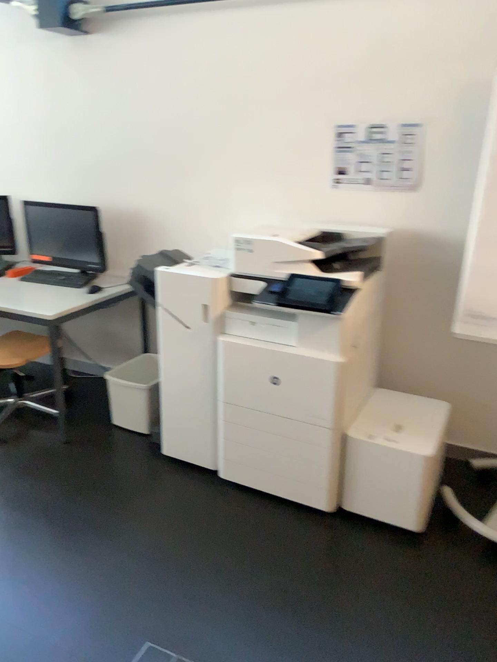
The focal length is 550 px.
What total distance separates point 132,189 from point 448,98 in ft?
5.99

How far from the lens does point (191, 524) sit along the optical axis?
2.36 meters

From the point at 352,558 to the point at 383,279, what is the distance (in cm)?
115

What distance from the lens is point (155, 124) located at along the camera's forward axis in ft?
10.2

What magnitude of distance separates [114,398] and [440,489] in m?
1.94

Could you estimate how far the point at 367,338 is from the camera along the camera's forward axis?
2.23 metres

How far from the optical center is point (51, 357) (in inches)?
125

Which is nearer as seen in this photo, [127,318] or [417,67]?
[417,67]

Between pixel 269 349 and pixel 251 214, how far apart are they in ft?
3.29

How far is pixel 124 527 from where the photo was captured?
91.7 inches

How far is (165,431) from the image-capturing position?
111 inches

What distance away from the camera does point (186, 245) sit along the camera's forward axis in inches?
127

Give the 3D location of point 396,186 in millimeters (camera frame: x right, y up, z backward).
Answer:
(706, 654, -2607)

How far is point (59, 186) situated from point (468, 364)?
2.70 meters

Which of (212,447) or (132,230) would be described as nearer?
(212,447)

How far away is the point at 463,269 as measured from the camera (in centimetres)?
255

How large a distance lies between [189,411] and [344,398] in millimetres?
833

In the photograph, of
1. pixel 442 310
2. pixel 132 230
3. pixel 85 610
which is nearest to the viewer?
pixel 85 610

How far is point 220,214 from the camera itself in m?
3.08

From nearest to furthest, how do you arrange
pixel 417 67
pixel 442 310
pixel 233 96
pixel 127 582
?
pixel 127 582 → pixel 417 67 → pixel 442 310 → pixel 233 96

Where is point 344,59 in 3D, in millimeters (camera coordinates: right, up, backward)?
(450, 1230, -2553)

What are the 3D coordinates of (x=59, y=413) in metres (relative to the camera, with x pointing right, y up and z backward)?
(-1.00, -0.48, -2.93)
